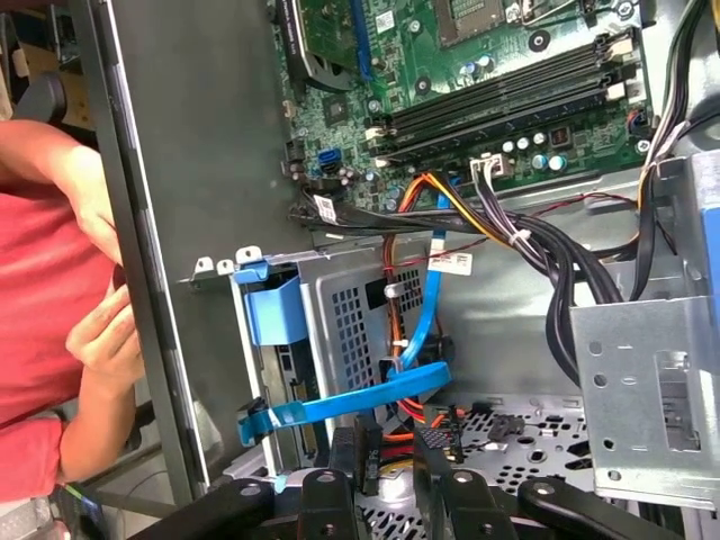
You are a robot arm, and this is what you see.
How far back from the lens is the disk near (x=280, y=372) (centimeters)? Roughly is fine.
~22 centimeters
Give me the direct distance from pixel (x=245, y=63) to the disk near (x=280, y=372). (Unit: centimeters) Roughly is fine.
~24 centimeters
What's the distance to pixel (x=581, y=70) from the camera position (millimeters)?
~244 millimeters
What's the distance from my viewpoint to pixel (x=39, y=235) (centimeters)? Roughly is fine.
~63 centimeters
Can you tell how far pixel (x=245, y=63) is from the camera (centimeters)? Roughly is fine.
~33 centimeters
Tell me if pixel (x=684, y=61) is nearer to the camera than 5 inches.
nope
